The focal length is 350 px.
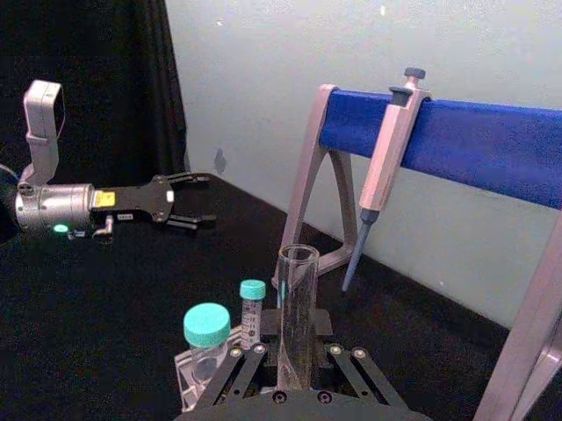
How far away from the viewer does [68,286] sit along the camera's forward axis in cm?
49.5

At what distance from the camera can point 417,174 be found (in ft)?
1.551

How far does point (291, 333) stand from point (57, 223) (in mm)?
377

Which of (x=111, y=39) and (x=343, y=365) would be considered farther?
(x=111, y=39)

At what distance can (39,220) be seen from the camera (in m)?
0.397

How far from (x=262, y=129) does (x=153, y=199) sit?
1.170 feet

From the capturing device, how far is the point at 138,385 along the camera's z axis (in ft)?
1.130

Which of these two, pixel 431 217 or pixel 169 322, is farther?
pixel 431 217

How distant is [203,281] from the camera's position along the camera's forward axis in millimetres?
510

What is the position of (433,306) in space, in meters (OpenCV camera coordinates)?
(0.206, 0.128, 0.458)

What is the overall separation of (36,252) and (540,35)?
0.748 m

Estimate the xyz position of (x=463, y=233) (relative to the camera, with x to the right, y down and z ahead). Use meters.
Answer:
(0.237, 0.030, 0.441)

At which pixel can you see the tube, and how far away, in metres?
[298, 307], 0.140 metres

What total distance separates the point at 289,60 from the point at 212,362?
52.6cm

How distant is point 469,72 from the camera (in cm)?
38.6

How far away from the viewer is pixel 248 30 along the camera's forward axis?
681mm

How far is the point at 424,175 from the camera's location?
1.526 feet

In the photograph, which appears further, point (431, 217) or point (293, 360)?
point (431, 217)
